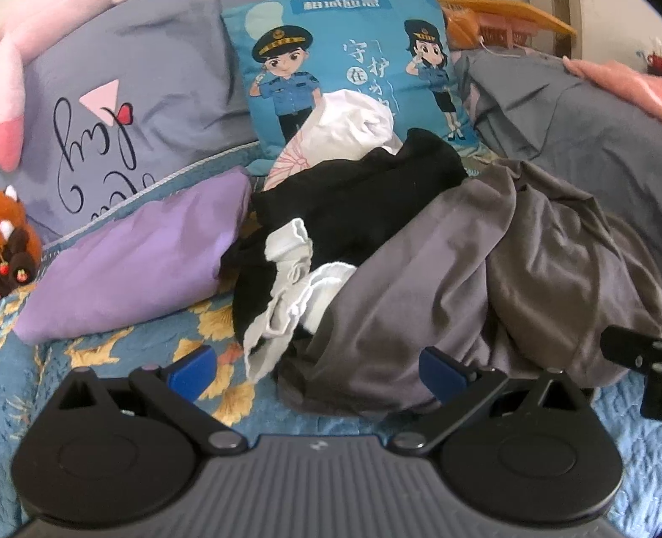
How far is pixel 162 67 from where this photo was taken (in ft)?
1.487

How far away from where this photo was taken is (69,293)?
0.299 metres

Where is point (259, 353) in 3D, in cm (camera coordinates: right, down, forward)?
(-4.8, 5.7, 20.5)

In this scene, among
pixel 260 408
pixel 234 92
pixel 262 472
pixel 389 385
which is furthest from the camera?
pixel 234 92

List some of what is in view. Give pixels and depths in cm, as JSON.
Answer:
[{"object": "floral bed cover", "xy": [118, 367], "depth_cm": 25.4}, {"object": "crumpled grey garment", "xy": [478, 283], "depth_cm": 19.9}, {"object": "blue cartoon cushion", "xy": [330, 66], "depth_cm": 42.2}, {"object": "black garment", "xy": [360, 198], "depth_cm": 23.8}]

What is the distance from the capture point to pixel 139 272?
0.285m

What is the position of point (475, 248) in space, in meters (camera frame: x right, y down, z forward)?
(0.100, -0.014, 0.203)

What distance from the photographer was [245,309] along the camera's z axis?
10.37 inches

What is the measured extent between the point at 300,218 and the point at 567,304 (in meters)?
0.207

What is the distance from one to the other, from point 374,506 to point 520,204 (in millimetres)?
233

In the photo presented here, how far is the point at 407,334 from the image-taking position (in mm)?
177

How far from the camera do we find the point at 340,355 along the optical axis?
0.179 m

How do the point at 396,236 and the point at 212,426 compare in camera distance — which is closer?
the point at 212,426

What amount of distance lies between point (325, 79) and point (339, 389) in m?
0.439

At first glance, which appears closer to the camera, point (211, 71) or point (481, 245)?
point (481, 245)

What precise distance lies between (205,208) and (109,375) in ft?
0.690

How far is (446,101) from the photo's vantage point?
0.471 metres

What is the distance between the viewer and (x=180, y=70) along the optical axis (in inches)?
18.33
